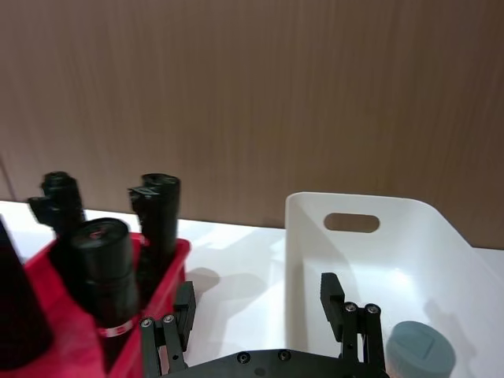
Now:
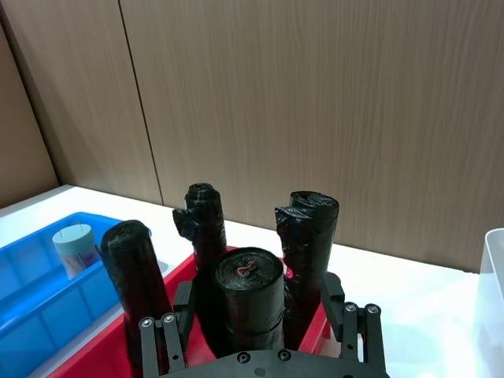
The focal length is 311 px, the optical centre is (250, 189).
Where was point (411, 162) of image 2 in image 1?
[245, 148]
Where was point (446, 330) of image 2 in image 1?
[271, 270]
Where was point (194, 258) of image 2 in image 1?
[56, 242]
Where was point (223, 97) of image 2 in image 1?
[77, 88]
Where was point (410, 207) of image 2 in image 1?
[248, 184]
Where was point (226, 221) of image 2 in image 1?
[90, 211]
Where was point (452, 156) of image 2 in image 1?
[272, 143]
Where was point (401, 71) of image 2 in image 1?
[231, 76]
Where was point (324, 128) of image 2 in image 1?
[176, 121]
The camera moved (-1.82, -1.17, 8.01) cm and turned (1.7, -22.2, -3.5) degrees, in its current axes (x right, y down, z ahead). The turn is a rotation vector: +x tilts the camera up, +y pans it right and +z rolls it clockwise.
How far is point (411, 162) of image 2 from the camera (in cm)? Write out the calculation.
Same point in image 1: (245, 148)
Lens distortion: small
Corrected for the turn = (245, 148) rotated by (-1.7, 22.2, 3.5) degrees = (373, 158)
Disparity in x = 373 - 411 = -38 px
Pixels from centre = 373 - 250 = 123 px
Depth = (focal length × move right - pixels from centre × move ahead) / disparity = (311 × (-1.82) - 123 × 8.01) / (-38) = (-566.02 - 985.23) / (-38) = -1551.25 / (-38) = 40.8 cm
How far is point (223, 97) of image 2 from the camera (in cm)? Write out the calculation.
Same point in image 1: (77, 88)
Lens distortion: small
Corrected for the turn = (77, 88) rotated by (-1.7, 22.2, 3.5) degrees = (218, 104)
Disparity in y = 104 - 97 = 7 px, too small to triangulate
Estimated depth ≈ 51.0 cm
